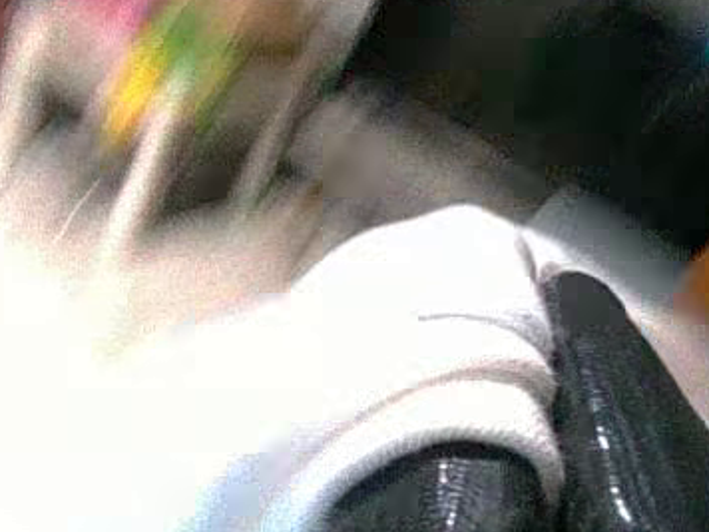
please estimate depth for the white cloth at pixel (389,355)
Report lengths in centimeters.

6.9

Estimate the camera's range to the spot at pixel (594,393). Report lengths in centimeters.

6.4

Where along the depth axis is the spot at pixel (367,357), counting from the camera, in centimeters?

7.0

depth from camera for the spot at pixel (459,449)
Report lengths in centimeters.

6.1

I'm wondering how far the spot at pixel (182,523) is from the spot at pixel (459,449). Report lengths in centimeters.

2.6

